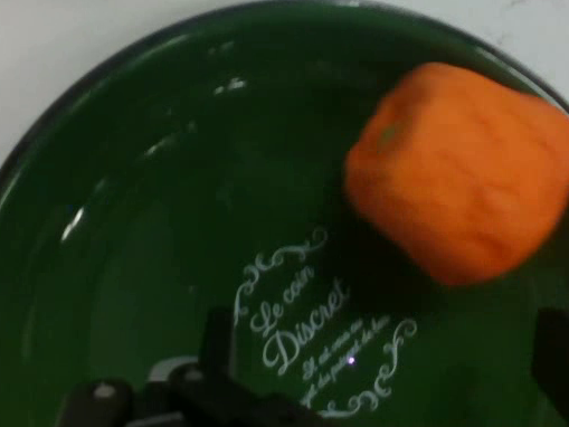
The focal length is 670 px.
Quick one: depth of the spot at pixel (441, 252)?
=> 18.8 cm.
Depth reading at the orange bell pepper at pixel (465, 171)?
=> 17.9 cm.
What depth does the camera see the spot at pixel (256, 373) at?
=> 22.6 cm.
Compute the depth of the dark green plate at pixel (103, 272) in camera coordinates.
=> 23.2 cm.
does the camera sit more than 50 cm from the spot at pixel (170, 145)
=> No.
